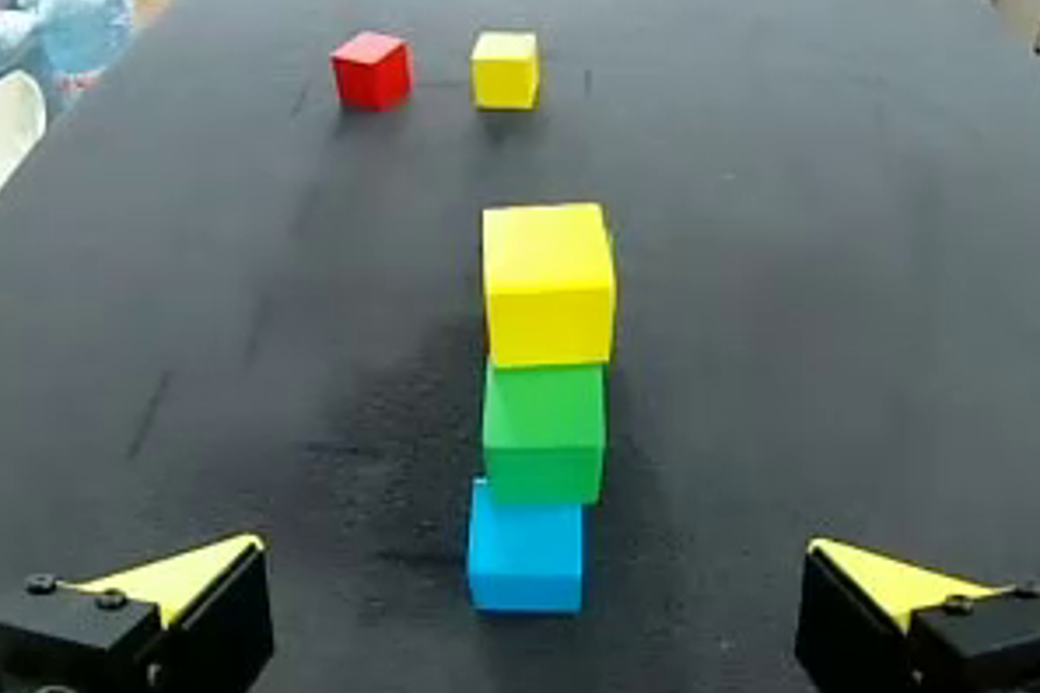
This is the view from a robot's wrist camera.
* **the green cube near (541, 414) span across:** 1in
* **object width the blue cube near (523, 547):** 1in
* **the green cube near (541, 414) distance to camera:** 7in
* **closest between the blue cube near (523, 547) and the plain yellow cube near (502, 54):** the blue cube
